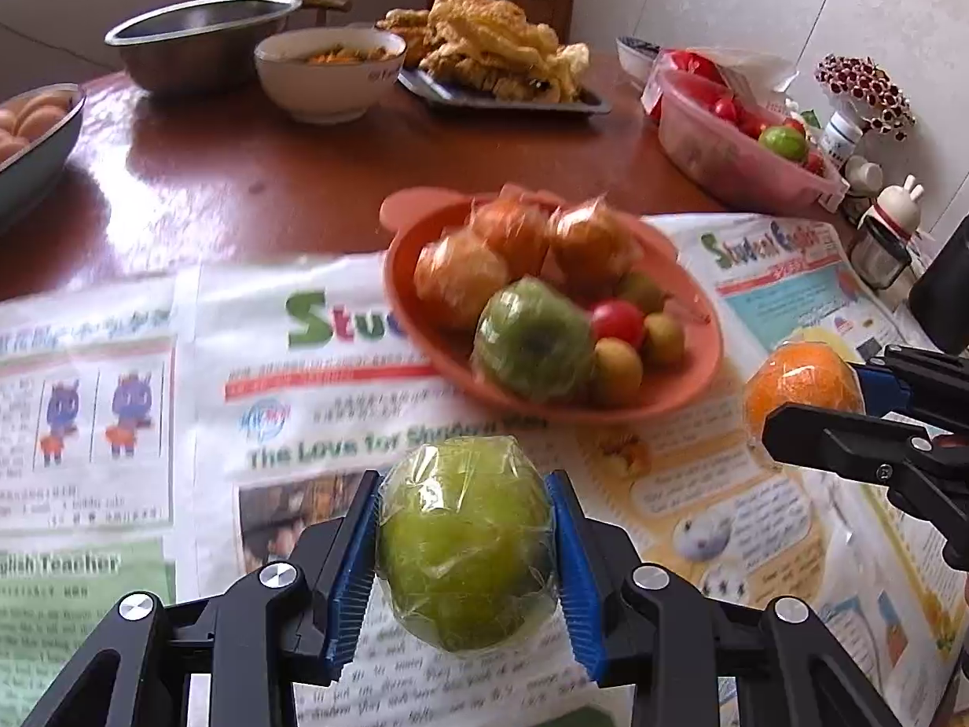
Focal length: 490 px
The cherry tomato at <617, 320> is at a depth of 19.6 centimeters.
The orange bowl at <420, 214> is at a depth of 21.5 centimeters.
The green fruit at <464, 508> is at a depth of 9.2 centimeters.
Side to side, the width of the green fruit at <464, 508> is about 3.6 centimeters.
